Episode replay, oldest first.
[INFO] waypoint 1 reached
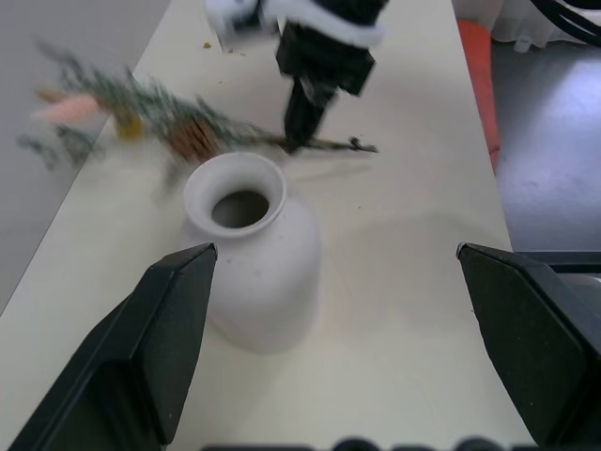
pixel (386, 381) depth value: 25.3 cm
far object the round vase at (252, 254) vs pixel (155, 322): the round vase at (252, 254)
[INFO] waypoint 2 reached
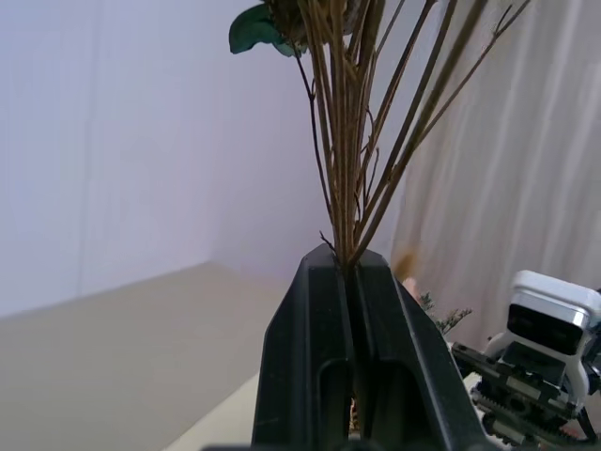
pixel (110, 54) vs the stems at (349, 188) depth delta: 54.2 cm
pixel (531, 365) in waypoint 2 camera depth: 23.6 cm
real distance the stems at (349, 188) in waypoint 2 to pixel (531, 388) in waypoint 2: 23.2 cm
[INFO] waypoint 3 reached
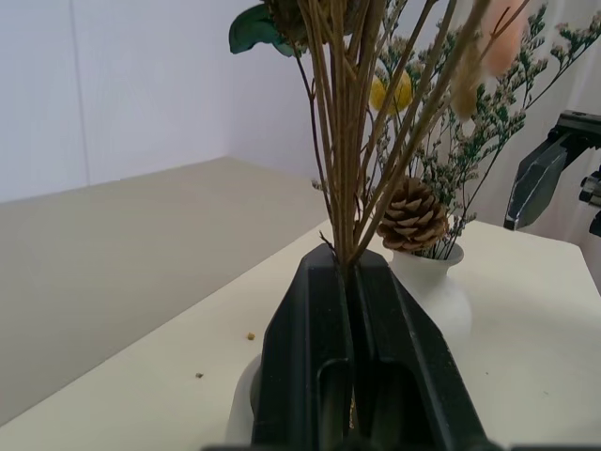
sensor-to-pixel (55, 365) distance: 28.4 cm
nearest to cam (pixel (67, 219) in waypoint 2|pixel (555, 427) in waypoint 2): pixel (555, 427) in waypoint 2
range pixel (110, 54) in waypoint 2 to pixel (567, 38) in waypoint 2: 151.3 cm
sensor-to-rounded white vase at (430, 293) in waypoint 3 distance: 22.8 cm
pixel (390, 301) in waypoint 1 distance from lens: 28.3 cm
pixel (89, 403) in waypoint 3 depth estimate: 25.7 cm
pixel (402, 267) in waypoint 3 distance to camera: 22.7 cm
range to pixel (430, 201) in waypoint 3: 19.5 cm
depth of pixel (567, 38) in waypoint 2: 131.8 cm
